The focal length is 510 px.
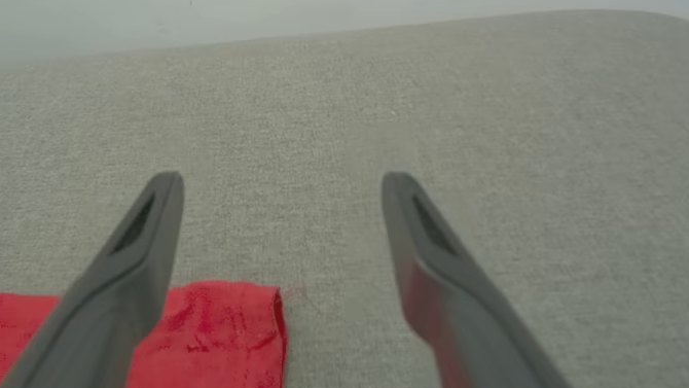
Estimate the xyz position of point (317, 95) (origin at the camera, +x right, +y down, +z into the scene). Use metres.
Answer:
(-0.017, -0.063, 0.315)

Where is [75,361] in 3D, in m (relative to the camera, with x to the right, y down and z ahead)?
(-0.036, 0.022, 0.064)

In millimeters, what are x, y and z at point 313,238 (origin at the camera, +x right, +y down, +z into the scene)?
(-15, 20, 232)

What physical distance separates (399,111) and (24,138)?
23.1 cm

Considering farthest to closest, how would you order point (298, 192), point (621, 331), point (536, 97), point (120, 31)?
point (120, 31) > point (536, 97) > point (298, 192) > point (621, 331)

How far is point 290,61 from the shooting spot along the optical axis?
1.163 ft

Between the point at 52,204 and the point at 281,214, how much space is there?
121mm

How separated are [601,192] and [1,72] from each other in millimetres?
422

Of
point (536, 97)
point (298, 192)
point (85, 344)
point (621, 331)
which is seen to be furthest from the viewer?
point (536, 97)

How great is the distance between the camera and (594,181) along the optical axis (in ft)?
0.859

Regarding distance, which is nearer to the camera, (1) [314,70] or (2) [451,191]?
(2) [451,191]

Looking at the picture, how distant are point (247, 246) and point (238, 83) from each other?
5.62 inches

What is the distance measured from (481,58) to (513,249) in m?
0.166

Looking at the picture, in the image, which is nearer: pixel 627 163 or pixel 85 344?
pixel 85 344

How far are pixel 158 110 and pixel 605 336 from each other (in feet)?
0.853

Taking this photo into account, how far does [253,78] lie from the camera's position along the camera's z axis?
33.5 cm

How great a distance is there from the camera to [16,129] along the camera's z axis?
29.3 cm

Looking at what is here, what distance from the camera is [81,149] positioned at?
277mm

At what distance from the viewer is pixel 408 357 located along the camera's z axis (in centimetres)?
19.6

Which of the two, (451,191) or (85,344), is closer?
(85,344)

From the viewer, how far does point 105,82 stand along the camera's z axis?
13.34 inches

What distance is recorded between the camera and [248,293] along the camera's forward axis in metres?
0.192

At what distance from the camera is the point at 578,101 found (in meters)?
0.309
